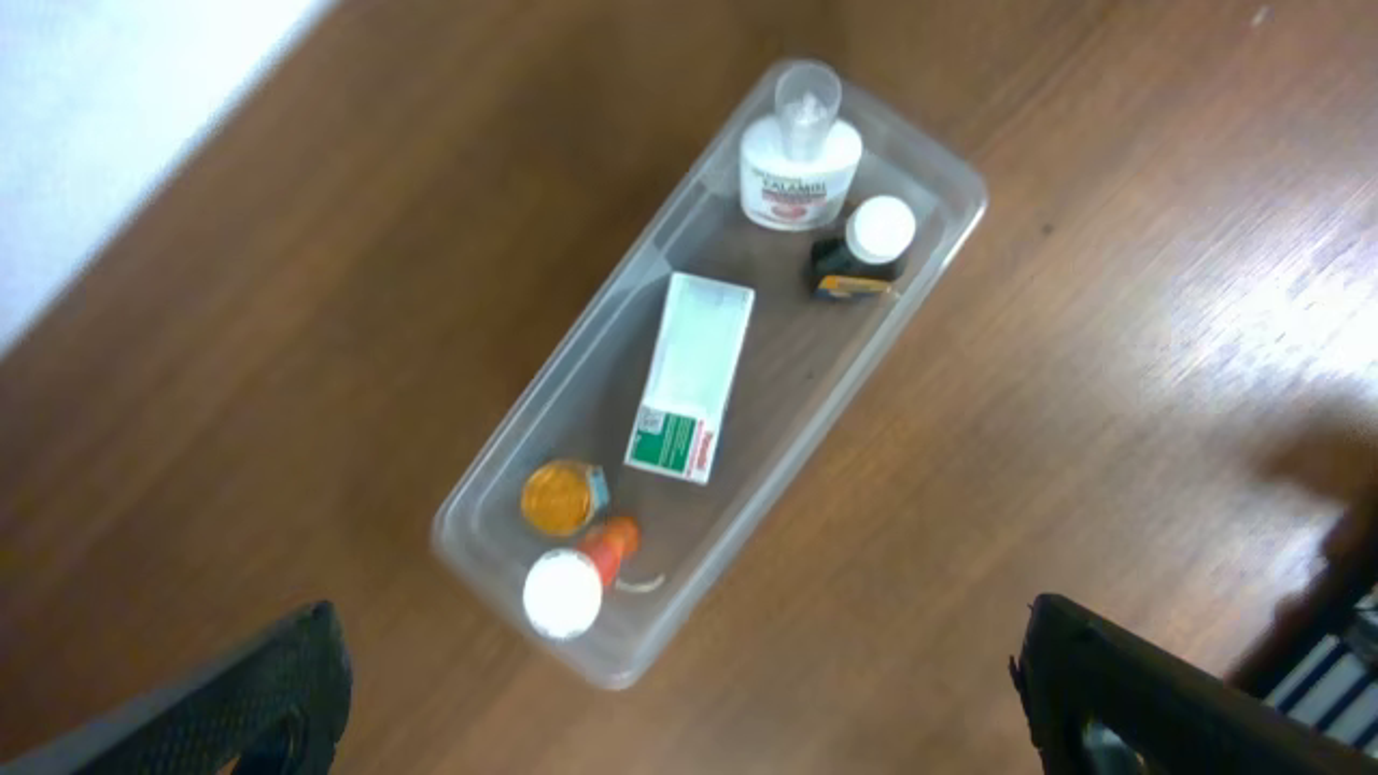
Q1. Grasp planning: width of the white cap at <883, 224>? Tell me briefly.
A1. It's about 3.3 centimeters across.

Q2. Estimate the distance between the camera and the container at <814, 347>. Tell me briefly.
A2. 44.7 centimeters from the camera.

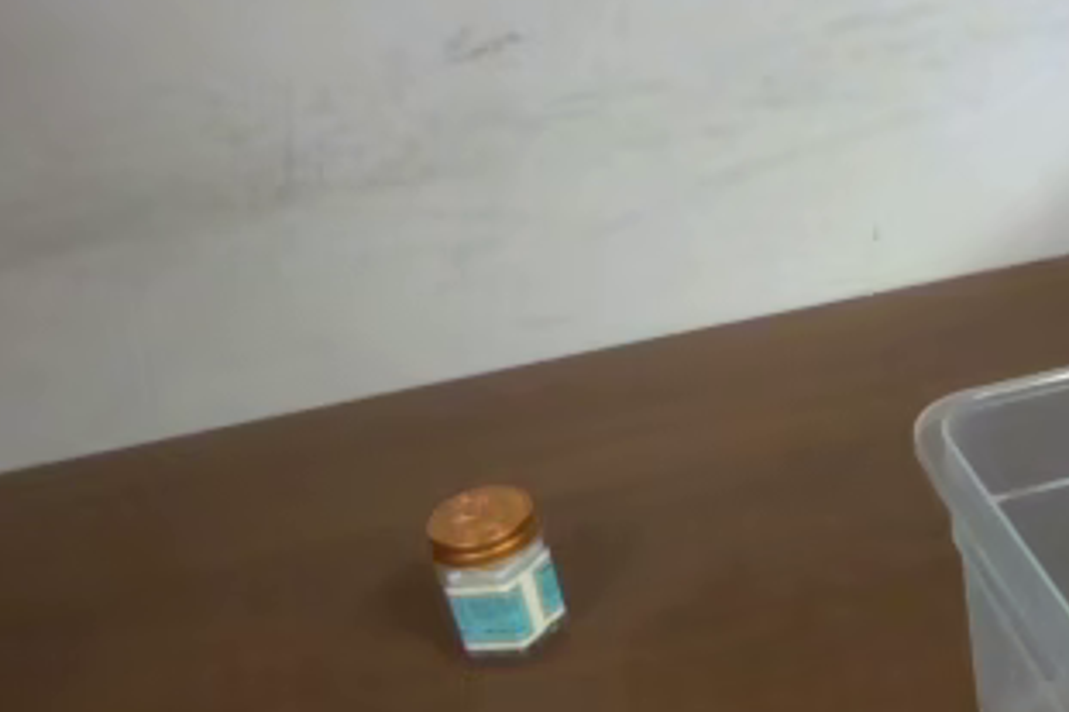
Q3. Grasp planning: width of the small gold-lidded jar? Tell me briefly.
A3. It's about 3.9 centimeters across.

Q4. Estimate the distance between the camera and the small gold-lidded jar. Tell me briefly.
A4. 38.7 centimeters from the camera.

